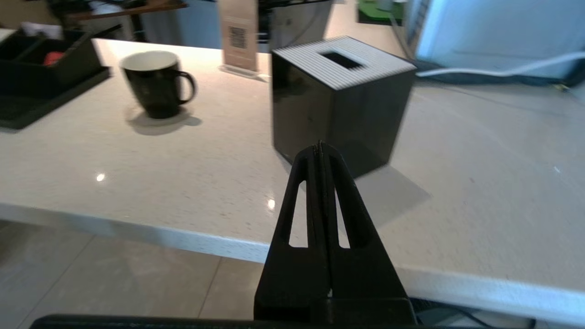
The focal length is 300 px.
[request] gripper aperture needed for the black cup (meters)? A rough figure will do. Tell me briefly.
[reply] Approximately 0.09 metres.
[request] How far does the black cup lie from the point of view of this shot (meters)? A rough figure will do. Tell me briefly.
[reply] 0.47 metres.
